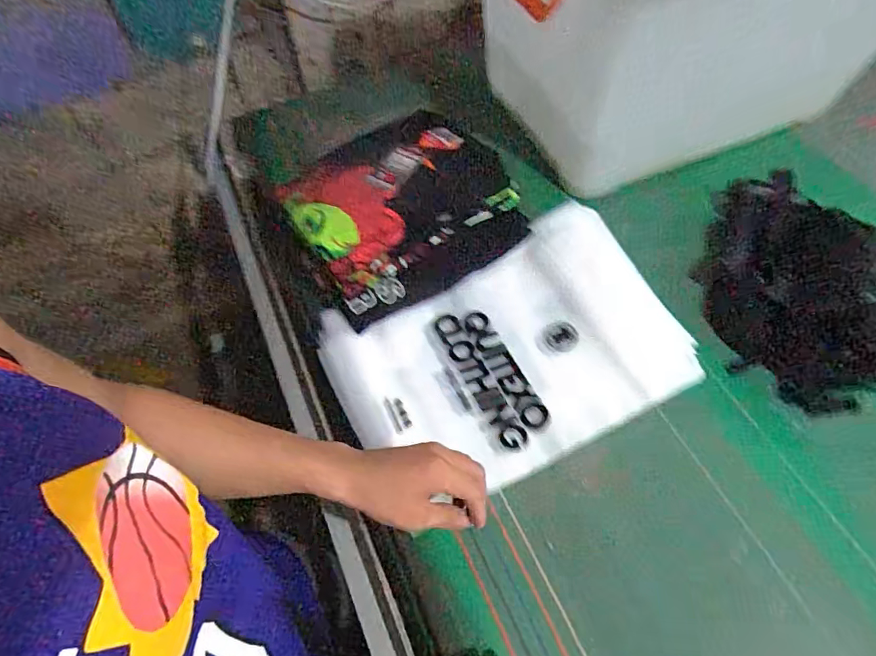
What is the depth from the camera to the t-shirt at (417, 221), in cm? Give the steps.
Edges: (307, 268), (504, 166)
Physical size parallel to the image plane: about 30.6 cm
Size in pixels = sqrt((504 - 307)^2 + (268 - 166)^2) = 222 px
Focal length: about 500 px
Depth = focal length * physical size / size in pixels = 500 * 30.6 / 222 = 68.9 cm
